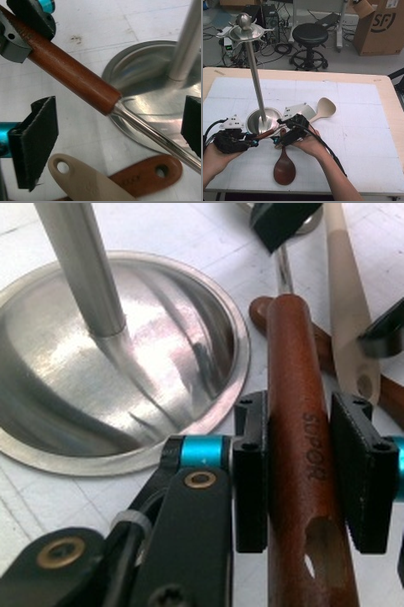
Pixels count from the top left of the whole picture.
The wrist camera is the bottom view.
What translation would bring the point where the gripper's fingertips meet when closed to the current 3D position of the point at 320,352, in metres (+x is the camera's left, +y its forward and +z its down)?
(-0.036, 0.083, -0.037)

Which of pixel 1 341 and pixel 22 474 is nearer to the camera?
pixel 22 474

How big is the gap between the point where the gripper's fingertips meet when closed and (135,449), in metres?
0.09

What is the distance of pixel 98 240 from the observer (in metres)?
0.15

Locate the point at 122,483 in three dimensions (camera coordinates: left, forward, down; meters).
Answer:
(0.036, 0.176, 0.036)

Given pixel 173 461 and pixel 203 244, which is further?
pixel 203 244

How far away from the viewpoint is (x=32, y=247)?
250 millimetres

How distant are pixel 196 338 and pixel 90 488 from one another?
0.313ft

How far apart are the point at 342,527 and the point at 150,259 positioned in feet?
0.71

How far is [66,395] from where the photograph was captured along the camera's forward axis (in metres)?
0.20

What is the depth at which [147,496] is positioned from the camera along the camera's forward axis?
0.08 meters

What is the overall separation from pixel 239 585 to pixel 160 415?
0.286ft

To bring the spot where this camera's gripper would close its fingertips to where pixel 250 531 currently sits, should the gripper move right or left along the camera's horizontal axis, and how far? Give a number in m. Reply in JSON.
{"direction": "left", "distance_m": 0.019}

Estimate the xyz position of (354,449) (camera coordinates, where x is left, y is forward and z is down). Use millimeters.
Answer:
(-31, 71, 9)

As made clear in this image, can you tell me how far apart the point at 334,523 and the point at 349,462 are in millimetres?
13

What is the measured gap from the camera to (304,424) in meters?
0.08

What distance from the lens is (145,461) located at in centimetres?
17.8

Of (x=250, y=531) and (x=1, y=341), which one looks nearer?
(x=250, y=531)

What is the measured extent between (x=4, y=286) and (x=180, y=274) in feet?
0.33

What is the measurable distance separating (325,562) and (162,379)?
5.72 inches

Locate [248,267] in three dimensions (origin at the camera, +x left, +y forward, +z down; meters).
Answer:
(-0.031, 0.242, -0.092)

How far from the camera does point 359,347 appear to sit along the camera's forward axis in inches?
6.73

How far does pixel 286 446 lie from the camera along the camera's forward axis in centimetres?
8.2

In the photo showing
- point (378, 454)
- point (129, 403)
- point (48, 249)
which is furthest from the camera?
point (48, 249)

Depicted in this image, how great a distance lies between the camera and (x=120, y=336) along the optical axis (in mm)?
198

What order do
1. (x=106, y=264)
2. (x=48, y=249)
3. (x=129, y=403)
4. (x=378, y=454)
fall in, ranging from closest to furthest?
(x=378, y=454), (x=106, y=264), (x=129, y=403), (x=48, y=249)

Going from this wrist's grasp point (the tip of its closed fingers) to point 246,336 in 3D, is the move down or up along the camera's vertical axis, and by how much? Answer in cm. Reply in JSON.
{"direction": "up", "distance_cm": 4.7}
